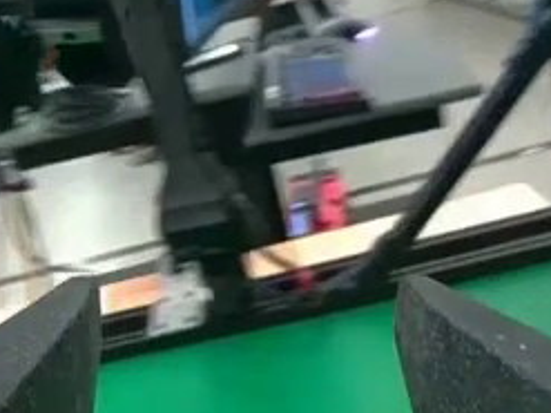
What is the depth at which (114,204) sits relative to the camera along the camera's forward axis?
3.41 meters

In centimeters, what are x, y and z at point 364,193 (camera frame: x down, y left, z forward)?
(-5.3, -32.2, 277.3)

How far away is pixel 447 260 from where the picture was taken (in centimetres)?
73.9

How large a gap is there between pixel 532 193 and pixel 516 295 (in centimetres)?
19.3

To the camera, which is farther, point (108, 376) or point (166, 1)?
point (108, 376)

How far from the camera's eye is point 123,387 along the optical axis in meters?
0.68

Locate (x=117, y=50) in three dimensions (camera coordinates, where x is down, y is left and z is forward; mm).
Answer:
(-70, 72, 317)

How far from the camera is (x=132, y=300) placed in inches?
31.75

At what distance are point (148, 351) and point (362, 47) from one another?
35.23 inches

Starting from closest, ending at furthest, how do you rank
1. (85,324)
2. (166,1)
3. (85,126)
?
(85,324) < (166,1) < (85,126)

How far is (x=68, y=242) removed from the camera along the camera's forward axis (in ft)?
10.22

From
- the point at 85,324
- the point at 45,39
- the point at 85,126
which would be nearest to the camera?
the point at 85,324

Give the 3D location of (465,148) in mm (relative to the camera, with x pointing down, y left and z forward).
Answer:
(-54, -170, 684)

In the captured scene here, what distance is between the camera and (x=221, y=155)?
1.11 meters

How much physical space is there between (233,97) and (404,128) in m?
0.26

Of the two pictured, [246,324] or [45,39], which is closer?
[45,39]

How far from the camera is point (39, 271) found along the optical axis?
135.1 centimetres

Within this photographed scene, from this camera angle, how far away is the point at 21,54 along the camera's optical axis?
29.1 cm

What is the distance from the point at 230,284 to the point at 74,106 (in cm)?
55.4

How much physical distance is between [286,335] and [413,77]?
627 mm

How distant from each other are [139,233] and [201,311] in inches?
92.23

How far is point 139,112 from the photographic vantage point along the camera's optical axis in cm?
109.7
